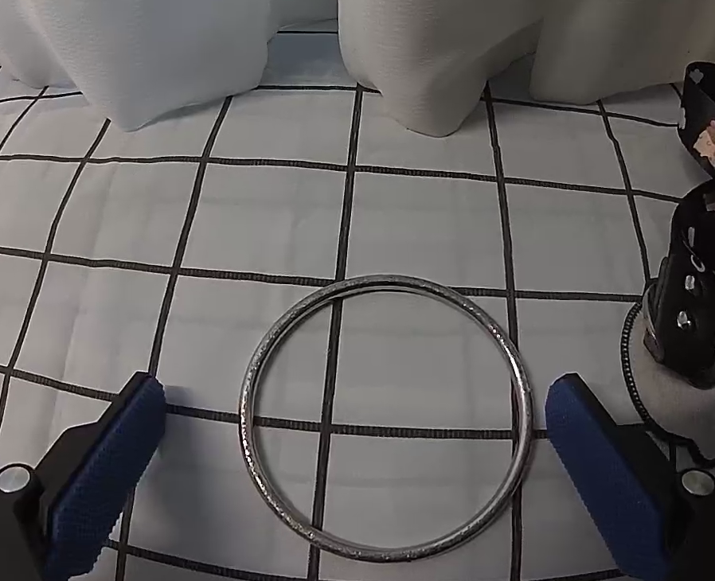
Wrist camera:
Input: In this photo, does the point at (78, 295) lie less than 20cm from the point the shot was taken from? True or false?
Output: True
